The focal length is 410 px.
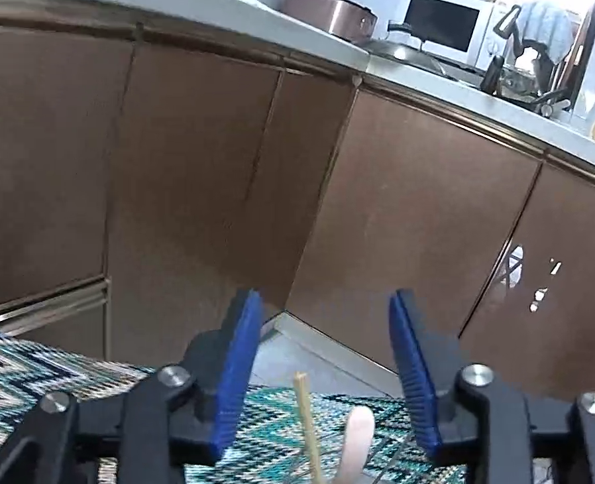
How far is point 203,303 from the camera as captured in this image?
74.9 cm

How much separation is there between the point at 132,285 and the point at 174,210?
0.127m

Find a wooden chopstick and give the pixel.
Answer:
(315, 455)

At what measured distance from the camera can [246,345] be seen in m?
0.103

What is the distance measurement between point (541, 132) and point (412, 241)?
0.372 m

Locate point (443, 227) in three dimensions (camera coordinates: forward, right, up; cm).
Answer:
(84.5, 31.6, 2.8)

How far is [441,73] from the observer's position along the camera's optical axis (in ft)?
2.797

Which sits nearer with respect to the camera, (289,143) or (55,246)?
(55,246)

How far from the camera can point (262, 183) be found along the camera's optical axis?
73.7cm

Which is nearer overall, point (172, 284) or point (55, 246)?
point (55, 246)

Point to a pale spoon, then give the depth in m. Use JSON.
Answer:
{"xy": [355, 442], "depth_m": 0.177}

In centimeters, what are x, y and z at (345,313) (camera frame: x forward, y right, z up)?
(103.0, 12.1, -18.4)

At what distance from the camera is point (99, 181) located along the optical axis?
42.7 cm

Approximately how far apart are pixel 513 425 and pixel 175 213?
1.833 feet

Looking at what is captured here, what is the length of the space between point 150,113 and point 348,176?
1.866 feet

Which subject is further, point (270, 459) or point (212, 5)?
point (212, 5)

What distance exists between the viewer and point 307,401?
163 millimetres

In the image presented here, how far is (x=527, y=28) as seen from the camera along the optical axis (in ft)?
2.841

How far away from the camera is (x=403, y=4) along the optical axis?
1.225m
